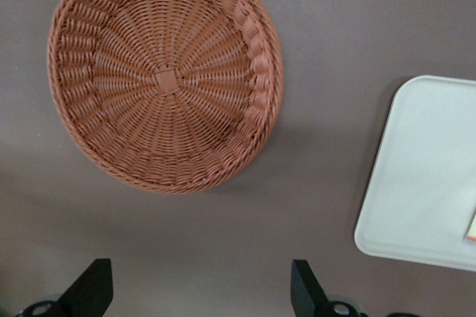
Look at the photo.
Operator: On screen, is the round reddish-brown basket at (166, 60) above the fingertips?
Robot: Yes.
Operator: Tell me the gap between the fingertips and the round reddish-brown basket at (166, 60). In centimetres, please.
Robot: Approx. 31.9 centimetres.
